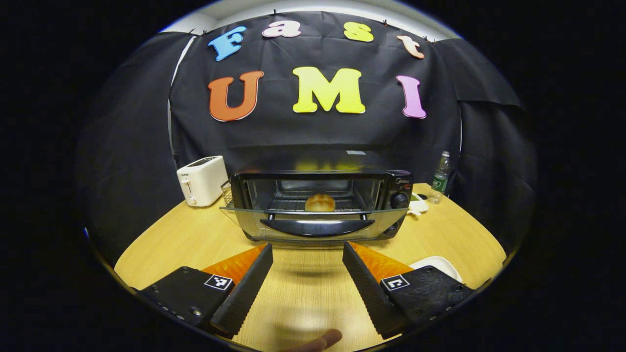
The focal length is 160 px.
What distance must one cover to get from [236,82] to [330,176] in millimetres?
709

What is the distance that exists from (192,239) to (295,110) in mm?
637

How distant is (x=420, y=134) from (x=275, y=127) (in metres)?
0.709

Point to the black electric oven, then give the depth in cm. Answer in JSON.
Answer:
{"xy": [397, 186], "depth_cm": 22.6}

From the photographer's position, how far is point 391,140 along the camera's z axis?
628 mm

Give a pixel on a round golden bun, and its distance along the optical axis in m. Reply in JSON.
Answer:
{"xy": [320, 202], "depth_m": 0.321}

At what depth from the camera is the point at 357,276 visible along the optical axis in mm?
95

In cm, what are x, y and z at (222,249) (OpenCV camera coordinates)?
(-19.1, 17.1, 26.5)

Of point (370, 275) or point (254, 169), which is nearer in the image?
point (370, 275)

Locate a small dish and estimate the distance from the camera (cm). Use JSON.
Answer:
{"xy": [416, 205], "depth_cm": 39.6}

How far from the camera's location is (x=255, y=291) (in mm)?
80

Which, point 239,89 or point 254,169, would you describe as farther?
point 239,89

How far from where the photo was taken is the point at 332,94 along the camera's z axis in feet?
1.902

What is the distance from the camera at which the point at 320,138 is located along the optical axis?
2.074ft

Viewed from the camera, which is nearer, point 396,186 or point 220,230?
point 396,186

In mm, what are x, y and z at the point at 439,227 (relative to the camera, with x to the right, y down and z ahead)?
(352, 148, 300)

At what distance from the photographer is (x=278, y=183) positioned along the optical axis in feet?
1.485

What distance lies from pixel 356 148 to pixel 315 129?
199 millimetres

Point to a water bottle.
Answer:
[440,177]

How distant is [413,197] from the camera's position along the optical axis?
0.445 meters

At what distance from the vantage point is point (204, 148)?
2.045ft

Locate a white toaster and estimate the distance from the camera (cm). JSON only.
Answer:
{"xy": [201, 180], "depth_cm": 39.8}
